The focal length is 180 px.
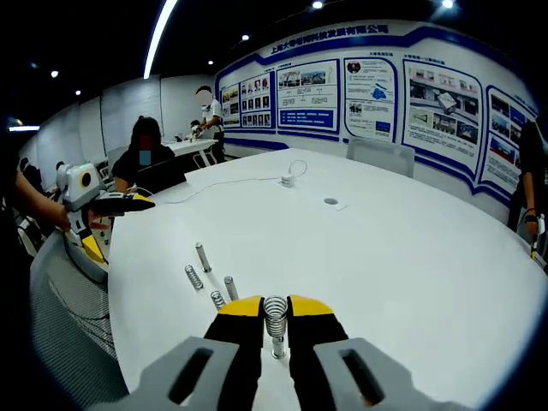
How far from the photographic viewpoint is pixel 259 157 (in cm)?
101.3

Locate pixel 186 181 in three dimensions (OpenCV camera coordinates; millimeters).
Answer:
(-404, -139, 722)

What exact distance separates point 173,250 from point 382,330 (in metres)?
0.402

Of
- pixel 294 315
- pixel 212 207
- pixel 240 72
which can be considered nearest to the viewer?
pixel 294 315

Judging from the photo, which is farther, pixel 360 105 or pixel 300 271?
pixel 360 105

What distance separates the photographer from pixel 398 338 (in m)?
0.155

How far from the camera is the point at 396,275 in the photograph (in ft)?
0.838

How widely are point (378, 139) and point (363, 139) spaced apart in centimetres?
110.2

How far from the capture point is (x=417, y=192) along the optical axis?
0.580 meters

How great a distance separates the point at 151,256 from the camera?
0.310m

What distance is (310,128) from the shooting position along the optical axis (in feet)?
7.900

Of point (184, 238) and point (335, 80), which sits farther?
point (335, 80)

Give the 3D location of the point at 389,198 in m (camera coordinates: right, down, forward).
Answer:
(0.380, -0.048, 0.527)

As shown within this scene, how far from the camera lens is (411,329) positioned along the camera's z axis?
16.0 centimetres

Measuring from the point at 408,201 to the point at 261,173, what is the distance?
586 millimetres

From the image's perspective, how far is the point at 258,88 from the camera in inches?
110.33

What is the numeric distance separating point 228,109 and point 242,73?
1.067 m
